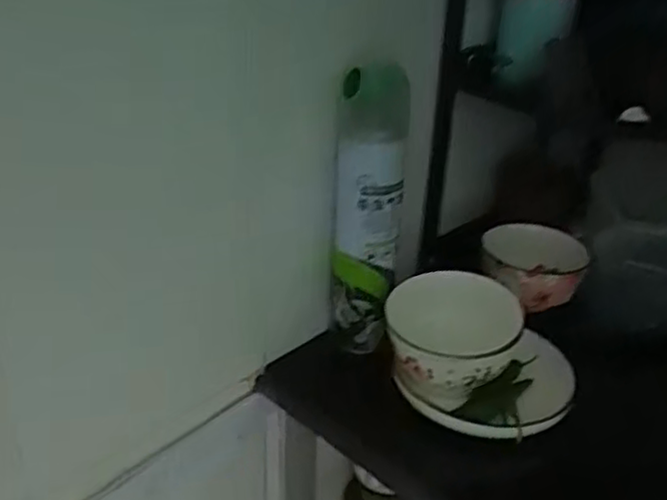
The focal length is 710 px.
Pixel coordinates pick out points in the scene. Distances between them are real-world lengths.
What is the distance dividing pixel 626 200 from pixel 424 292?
0.284 m

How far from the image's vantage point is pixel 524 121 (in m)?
0.846

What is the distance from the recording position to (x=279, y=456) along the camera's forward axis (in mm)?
775

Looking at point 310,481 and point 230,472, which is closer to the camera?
point 230,472

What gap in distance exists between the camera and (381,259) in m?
0.723

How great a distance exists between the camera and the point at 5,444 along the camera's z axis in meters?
0.582

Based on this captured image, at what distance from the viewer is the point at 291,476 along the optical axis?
80.4cm

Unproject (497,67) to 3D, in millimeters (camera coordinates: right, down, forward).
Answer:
(188, -210, 820)

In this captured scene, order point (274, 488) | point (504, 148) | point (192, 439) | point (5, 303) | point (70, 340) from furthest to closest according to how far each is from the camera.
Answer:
point (504, 148) > point (274, 488) > point (192, 439) > point (70, 340) > point (5, 303)

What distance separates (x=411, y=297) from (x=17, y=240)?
39.0cm

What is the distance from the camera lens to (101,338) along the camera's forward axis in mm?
549

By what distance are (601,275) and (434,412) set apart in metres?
0.282

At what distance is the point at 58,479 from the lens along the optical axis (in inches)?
24.27

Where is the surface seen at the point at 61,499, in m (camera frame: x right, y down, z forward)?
(-0.238, 0.218, 0.624)

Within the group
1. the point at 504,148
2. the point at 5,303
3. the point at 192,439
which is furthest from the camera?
the point at 504,148

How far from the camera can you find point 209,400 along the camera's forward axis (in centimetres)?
70.1

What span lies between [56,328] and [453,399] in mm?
364

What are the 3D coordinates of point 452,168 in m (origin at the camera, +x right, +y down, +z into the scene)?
(0.148, -0.102, 0.892)

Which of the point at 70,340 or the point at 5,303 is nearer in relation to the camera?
the point at 5,303

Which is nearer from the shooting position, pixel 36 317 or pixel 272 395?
pixel 36 317

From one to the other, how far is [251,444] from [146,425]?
0.459ft

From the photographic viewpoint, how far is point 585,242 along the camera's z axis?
840 millimetres

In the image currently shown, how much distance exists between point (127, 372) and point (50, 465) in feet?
0.362
